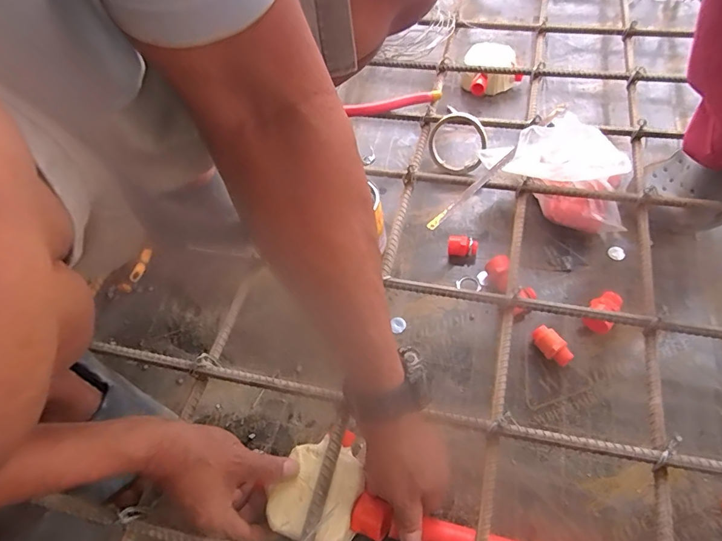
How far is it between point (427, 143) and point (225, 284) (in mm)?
370

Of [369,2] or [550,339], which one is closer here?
[369,2]

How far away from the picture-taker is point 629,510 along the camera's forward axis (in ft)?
1.35

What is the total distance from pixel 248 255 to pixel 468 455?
1.280 feet

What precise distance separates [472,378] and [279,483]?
239 mm

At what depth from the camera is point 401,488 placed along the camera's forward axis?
0.36 meters

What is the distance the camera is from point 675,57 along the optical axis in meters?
0.84

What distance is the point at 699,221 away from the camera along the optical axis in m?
0.54

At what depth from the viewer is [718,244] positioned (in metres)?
0.57

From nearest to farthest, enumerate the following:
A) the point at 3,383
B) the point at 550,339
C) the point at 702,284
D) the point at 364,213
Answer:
the point at 3,383
the point at 364,213
the point at 550,339
the point at 702,284

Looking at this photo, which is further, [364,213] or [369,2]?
[369,2]

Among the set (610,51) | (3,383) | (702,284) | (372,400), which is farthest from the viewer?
(610,51)

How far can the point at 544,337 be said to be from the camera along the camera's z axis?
0.50m

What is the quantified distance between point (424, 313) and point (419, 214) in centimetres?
16.9

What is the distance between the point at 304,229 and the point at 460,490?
332 millimetres

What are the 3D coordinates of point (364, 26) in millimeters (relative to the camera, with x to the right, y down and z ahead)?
(4, -210, 378)

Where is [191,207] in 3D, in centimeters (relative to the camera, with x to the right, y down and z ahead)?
(-23.9, -9.0, 65.2)

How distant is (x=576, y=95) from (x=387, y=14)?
1.858 feet

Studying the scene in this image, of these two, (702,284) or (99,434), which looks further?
(702,284)

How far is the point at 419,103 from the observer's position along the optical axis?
69.0cm

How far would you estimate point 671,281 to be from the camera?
0.56 m

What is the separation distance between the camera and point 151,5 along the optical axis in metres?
0.20

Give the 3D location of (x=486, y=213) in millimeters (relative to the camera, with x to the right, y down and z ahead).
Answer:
(190, -87, 647)
